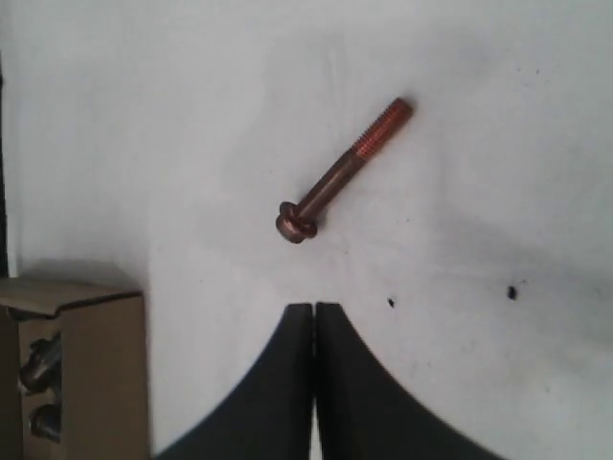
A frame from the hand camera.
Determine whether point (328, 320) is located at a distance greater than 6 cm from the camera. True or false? True.
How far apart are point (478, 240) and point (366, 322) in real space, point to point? 6.2 cm.
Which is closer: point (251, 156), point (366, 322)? Point (366, 322).
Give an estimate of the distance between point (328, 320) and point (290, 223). 12.2 cm.
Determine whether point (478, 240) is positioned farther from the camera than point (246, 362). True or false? False.
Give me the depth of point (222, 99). 26.2 cm.
